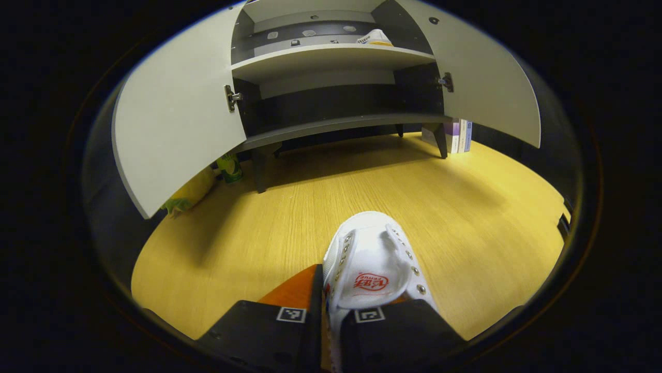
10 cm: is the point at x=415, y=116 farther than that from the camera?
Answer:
Yes.
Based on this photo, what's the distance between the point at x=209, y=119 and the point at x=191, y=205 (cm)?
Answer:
31.1 cm.
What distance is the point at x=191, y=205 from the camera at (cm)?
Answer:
32.4 cm.
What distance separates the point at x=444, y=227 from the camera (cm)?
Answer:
18.5 cm.
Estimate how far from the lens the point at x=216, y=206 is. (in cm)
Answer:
32.7 cm.
